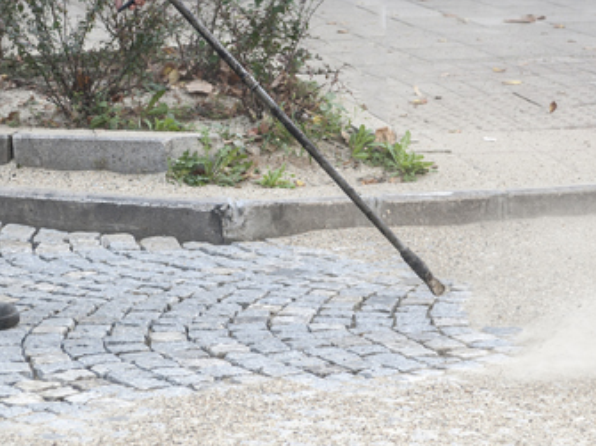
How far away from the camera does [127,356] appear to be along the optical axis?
4025 millimetres

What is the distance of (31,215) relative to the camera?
5614 mm

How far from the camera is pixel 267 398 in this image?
365 cm

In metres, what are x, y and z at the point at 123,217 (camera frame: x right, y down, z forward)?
(-0.70, -0.02, 5.53)

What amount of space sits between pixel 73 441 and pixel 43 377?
0.55 m

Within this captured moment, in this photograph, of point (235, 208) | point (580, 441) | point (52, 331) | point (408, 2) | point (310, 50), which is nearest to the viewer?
point (580, 441)

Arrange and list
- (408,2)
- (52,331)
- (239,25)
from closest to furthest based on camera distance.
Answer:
(52,331)
(239,25)
(408,2)

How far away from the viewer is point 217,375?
384 cm

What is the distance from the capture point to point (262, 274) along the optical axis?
16.3 ft

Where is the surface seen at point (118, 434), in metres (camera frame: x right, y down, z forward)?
(-0.45, 0.53, 3.39)

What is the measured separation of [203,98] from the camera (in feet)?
21.5

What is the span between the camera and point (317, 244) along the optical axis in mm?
5354

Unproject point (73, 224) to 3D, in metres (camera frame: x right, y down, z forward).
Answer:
(-0.91, 0.01, 5.58)

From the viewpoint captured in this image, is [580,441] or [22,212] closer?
[580,441]

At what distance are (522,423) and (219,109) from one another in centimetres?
332

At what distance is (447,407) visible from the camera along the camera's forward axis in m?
3.56

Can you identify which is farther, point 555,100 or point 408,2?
point 408,2

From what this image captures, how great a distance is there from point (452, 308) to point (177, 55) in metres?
2.82

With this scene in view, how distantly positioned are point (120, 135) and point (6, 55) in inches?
48.3

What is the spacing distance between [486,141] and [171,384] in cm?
315

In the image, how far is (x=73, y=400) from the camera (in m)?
3.64

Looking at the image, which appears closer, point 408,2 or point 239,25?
point 239,25

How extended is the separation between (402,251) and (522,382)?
76 centimetres
